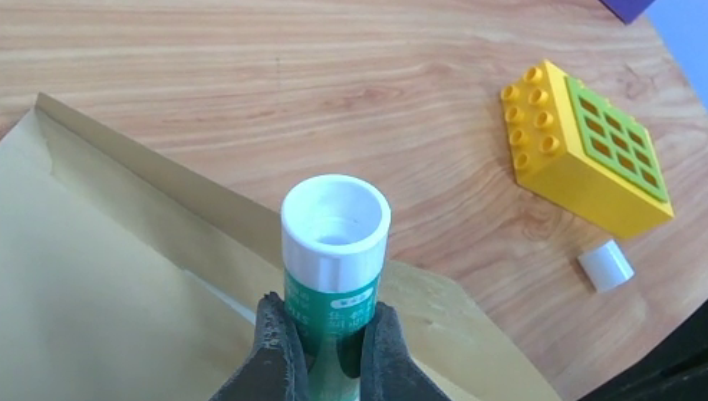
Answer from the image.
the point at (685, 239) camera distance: 43 cm
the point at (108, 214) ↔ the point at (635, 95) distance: 45 cm
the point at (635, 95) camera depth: 50 cm
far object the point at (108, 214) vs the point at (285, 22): The point at (285, 22)
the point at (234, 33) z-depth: 24 cm
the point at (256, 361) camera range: 10 cm
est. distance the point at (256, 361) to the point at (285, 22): 19 cm
